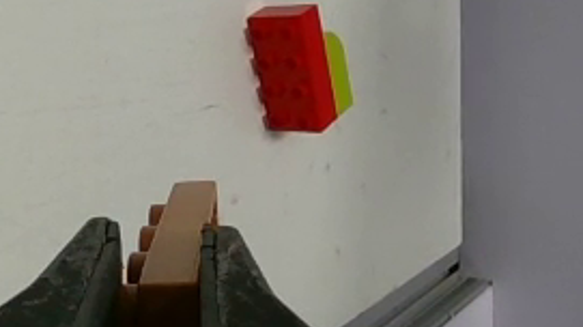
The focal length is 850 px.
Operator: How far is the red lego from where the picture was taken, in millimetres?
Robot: The red lego is at a depth of 432 mm.
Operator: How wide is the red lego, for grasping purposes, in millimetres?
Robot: From the image, the width of the red lego is estimated at 35 mm.
